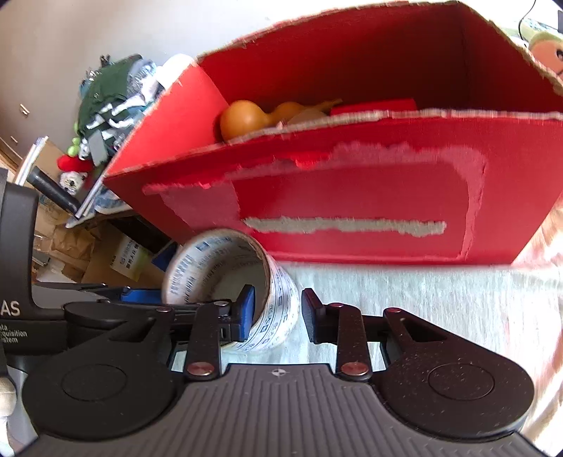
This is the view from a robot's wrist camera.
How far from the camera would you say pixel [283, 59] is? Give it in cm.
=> It's 23.7 centimeters away.
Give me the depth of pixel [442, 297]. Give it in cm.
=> It's about 15.1 centimeters away.
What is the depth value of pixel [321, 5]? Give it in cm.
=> Close to 44.3 centimeters.
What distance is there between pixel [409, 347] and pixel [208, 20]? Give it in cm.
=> Roughly 77.6 centimeters in a straight line.
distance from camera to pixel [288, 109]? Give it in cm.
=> 27.5 centimeters.
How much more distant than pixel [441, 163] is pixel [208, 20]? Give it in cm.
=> 42.7 centimeters more distance.
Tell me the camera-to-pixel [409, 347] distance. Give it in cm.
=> Estimated at 6.1 centimeters.
